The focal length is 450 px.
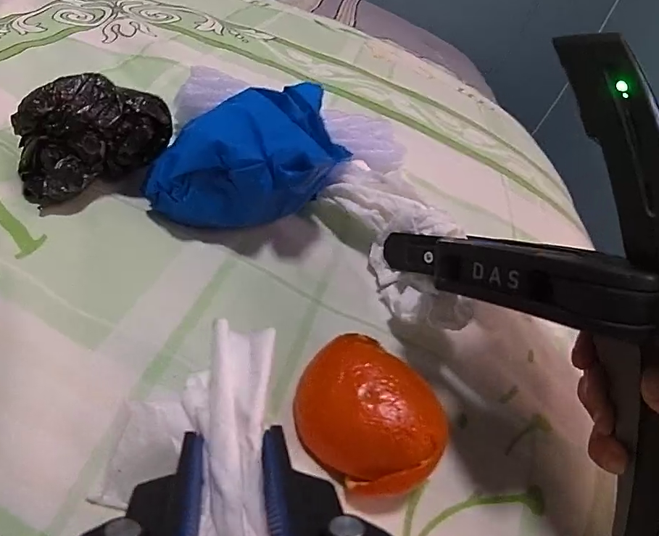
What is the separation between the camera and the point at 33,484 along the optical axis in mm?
97

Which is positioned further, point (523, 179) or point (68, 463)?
point (523, 179)

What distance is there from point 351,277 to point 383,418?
0.098 meters

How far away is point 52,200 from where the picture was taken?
7.03 inches

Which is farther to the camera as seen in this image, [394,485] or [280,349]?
[280,349]

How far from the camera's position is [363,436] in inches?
5.45

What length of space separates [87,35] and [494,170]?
400 mm

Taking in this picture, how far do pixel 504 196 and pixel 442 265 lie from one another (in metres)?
0.249

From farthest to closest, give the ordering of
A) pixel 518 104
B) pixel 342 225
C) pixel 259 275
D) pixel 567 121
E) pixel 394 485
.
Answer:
pixel 518 104 > pixel 567 121 > pixel 342 225 > pixel 259 275 > pixel 394 485

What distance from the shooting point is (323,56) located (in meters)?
0.470

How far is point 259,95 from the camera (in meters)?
0.234

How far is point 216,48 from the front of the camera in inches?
15.32

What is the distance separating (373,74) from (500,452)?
0.424m

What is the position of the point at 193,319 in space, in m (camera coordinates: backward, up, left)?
(-0.166, -0.020, 0.052)

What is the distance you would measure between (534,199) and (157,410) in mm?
397

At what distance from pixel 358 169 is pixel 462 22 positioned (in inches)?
57.69

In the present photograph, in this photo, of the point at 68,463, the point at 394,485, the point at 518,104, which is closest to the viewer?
the point at 68,463

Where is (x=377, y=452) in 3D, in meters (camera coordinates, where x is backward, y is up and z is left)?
(-0.137, -0.059, -0.018)

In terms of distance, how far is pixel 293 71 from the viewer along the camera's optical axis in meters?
0.412

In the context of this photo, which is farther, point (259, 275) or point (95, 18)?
point (95, 18)

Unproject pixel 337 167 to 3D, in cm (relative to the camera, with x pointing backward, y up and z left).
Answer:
(-24.1, 5.5, -0.6)

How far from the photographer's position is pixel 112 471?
11.1 centimetres

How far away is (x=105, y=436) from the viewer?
11.7 cm
